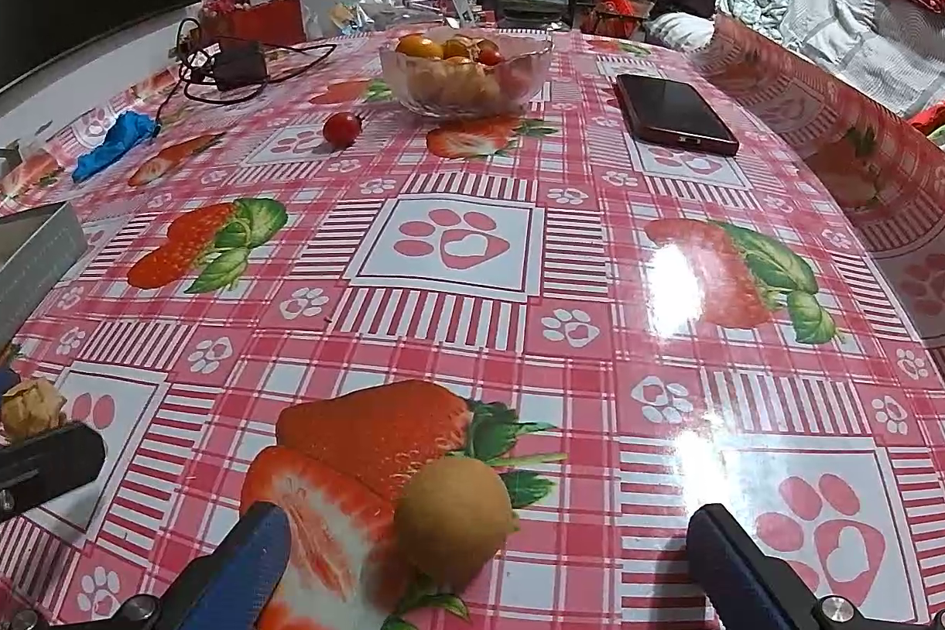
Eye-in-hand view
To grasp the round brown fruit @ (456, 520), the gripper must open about 2.4cm.
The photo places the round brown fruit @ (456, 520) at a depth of 9.3cm.
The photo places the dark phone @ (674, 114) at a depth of 29.7cm.
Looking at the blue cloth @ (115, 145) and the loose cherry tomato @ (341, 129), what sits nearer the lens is the loose cherry tomato.
